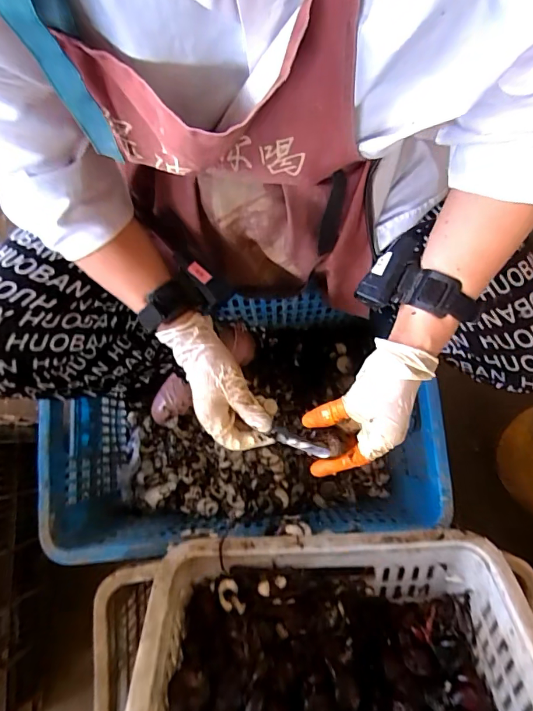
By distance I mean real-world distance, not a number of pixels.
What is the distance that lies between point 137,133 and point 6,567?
26.87 inches

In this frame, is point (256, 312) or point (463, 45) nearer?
point (463, 45)

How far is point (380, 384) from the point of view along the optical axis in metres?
0.38

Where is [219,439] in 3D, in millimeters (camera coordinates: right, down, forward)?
(-47, 84, 428)

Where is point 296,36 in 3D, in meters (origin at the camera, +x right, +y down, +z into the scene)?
(0.016, -0.166, 0.222)

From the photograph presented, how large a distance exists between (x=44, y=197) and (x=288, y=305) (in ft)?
1.20

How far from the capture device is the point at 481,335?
491 mm

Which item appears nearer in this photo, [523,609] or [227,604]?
[523,609]

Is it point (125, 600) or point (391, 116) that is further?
point (125, 600)

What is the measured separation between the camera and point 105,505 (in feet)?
2.22

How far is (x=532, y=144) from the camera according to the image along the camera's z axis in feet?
1.02

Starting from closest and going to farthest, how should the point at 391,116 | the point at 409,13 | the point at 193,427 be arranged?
the point at 409,13 → the point at 391,116 → the point at 193,427

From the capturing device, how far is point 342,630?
46.9 centimetres

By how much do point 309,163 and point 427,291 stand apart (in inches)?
5.70

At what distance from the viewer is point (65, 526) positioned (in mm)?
555

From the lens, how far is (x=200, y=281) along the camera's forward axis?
436 millimetres

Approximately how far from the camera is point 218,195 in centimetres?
42.7

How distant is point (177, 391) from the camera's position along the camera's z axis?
745 mm

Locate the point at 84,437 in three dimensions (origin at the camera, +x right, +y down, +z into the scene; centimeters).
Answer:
(-26.5, 11.9, 62.1)

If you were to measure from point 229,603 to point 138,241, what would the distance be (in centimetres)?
39.5

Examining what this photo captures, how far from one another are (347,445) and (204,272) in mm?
225

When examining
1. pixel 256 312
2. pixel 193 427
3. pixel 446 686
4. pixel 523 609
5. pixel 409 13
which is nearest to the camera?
pixel 409 13

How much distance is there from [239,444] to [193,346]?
10.9cm
